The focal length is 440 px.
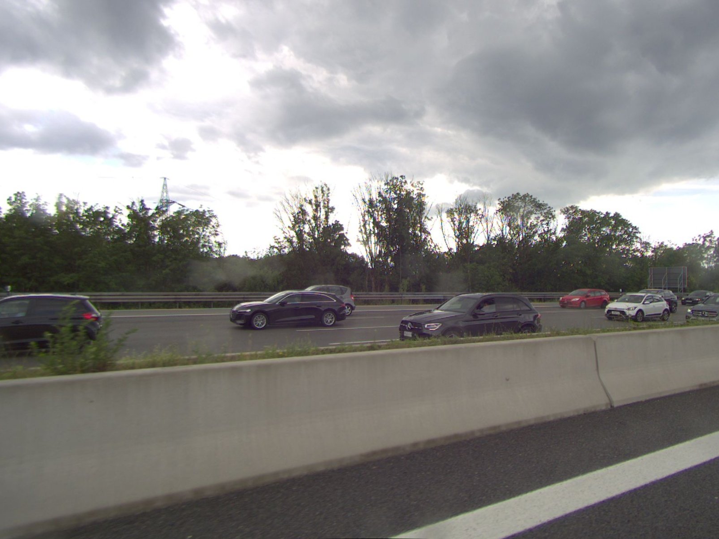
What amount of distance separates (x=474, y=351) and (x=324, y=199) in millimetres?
66958

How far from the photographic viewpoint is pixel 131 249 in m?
58.2

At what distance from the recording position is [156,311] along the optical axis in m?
21.6

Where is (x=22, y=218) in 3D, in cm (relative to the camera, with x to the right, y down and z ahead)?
(-3464, -503, 4700)

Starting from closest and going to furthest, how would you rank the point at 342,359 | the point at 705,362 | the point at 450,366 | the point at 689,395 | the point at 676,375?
the point at 342,359, the point at 450,366, the point at 689,395, the point at 676,375, the point at 705,362

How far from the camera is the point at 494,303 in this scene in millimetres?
13290

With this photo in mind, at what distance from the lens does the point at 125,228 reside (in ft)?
183

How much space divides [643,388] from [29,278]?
187 feet

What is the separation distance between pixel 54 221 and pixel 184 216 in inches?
616

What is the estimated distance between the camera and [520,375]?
15.1 feet

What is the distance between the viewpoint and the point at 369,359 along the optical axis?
3792mm

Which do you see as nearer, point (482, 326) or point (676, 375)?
point (676, 375)

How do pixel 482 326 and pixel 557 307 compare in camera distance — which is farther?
pixel 557 307

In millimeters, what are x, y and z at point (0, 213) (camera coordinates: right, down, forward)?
(-38649, -5806, 49343)

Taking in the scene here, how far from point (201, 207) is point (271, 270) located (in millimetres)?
14607

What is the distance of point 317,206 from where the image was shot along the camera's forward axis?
69.6 metres

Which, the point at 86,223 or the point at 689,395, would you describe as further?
the point at 86,223

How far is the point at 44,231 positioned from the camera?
161 feet

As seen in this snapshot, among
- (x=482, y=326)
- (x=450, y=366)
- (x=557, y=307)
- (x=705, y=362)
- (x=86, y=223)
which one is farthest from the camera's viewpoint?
(x=86, y=223)

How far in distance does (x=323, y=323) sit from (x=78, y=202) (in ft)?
151

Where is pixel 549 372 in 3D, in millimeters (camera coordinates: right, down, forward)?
(2119, 1106, 4849)

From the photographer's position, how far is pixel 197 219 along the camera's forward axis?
63.8 m

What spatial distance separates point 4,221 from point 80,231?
8573mm
